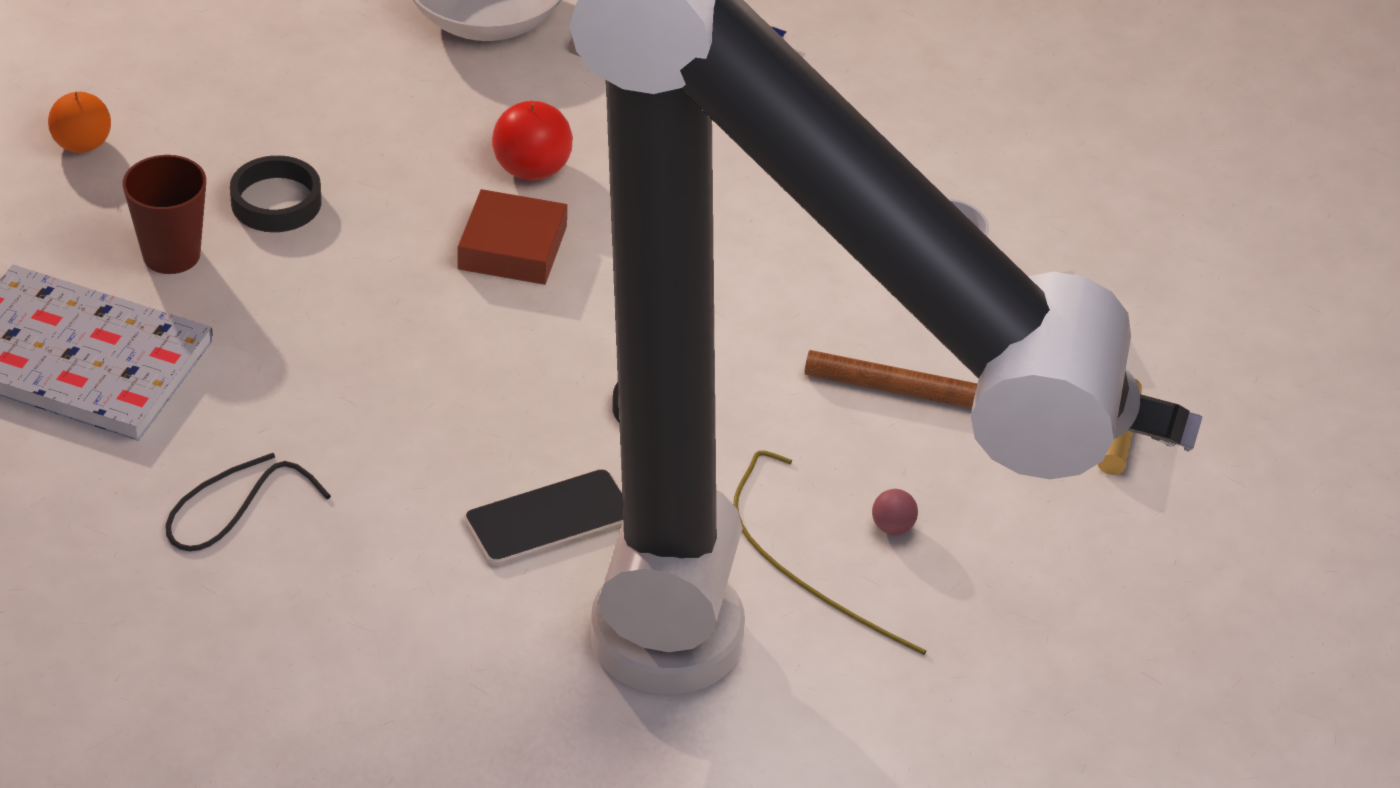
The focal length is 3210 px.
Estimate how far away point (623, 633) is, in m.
2.800
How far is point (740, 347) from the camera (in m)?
3.153
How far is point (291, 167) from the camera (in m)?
3.289
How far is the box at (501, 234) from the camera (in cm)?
324.4
